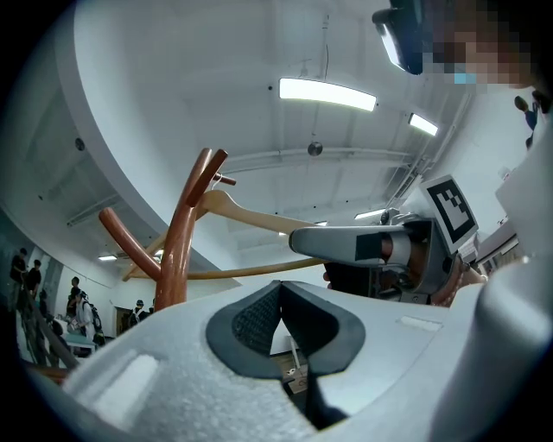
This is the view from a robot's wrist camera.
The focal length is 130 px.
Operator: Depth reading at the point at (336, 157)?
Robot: 2.31 metres
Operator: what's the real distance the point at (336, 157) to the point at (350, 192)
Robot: 1.35 metres
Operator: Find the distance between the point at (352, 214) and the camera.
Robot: 3.64 metres
